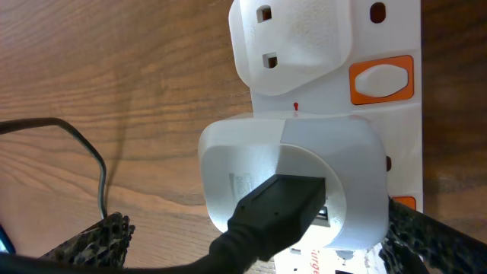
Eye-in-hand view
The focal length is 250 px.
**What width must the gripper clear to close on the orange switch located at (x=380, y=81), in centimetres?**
Around 1.5 centimetres, I'd say.

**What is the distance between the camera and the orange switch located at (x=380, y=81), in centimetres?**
I'd estimate 8.9 centimetres.

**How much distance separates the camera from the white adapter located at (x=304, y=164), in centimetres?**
Depth: 7.2 centimetres.

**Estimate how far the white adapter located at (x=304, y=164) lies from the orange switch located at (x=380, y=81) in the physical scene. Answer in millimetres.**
It's about 45 millimetres.

